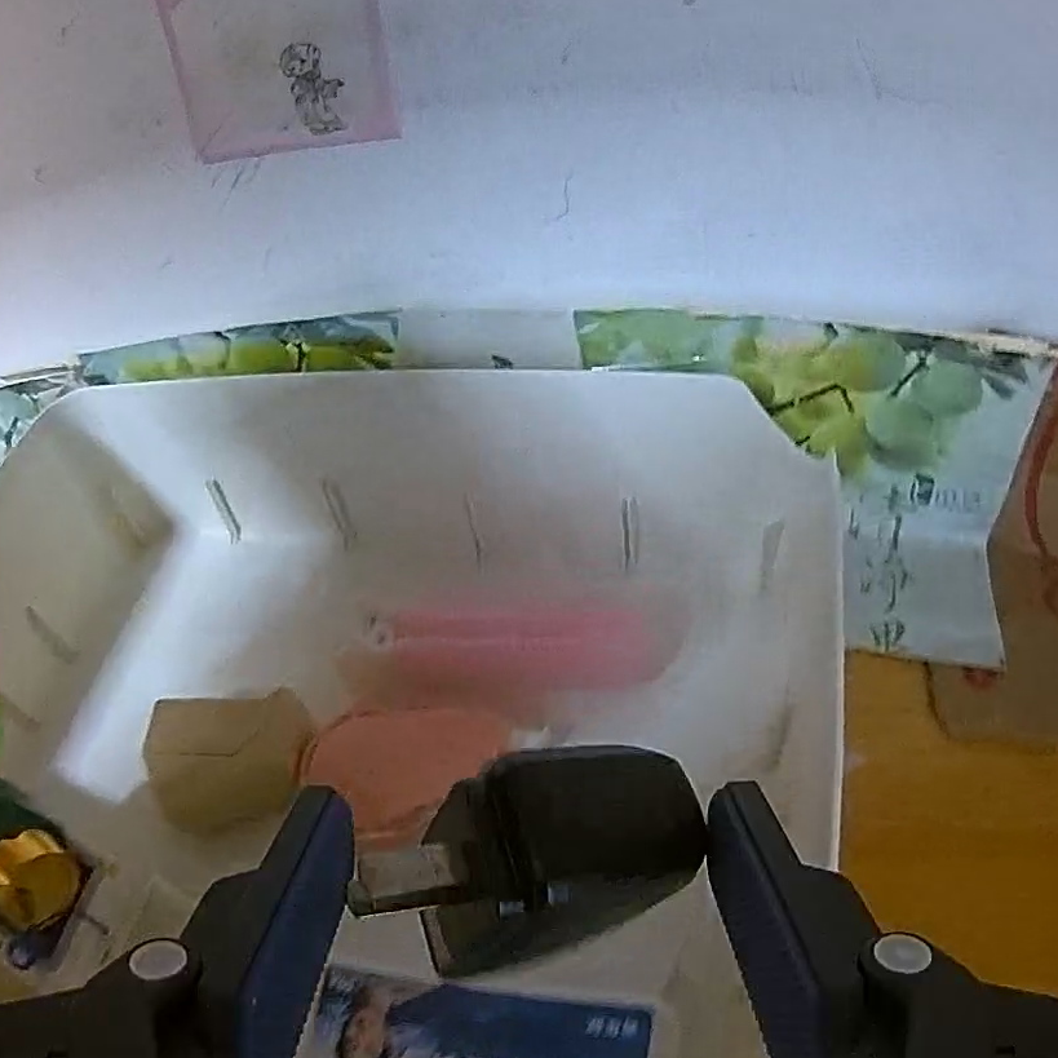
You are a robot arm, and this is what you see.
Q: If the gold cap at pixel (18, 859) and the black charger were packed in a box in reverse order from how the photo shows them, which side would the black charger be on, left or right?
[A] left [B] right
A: A
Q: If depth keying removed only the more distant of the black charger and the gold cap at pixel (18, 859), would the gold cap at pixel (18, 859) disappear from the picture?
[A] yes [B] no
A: A
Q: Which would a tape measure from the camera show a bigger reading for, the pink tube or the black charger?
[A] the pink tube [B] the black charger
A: A
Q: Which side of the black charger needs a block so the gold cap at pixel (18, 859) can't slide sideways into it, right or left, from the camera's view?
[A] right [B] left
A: B
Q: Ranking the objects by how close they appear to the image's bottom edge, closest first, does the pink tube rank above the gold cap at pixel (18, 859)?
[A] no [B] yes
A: A
